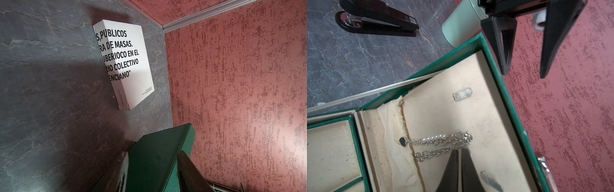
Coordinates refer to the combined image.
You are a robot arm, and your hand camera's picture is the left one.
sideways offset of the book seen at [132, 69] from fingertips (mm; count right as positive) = -59
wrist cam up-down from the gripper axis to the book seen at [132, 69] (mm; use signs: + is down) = -5
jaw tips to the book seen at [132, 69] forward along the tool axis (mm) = 263
